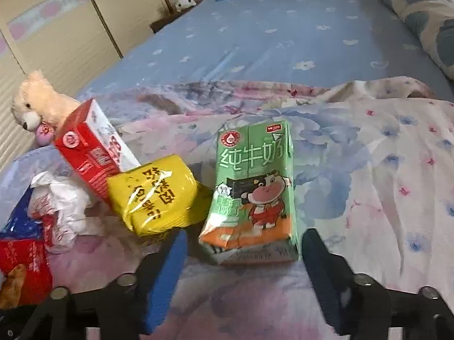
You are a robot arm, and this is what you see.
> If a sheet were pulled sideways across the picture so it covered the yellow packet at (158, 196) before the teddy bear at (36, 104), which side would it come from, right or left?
right
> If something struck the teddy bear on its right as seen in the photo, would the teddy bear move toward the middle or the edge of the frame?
the edge
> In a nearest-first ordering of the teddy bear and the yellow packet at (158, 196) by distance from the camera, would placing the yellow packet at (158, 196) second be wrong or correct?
wrong
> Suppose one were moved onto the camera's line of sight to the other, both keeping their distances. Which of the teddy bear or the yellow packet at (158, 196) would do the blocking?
the yellow packet
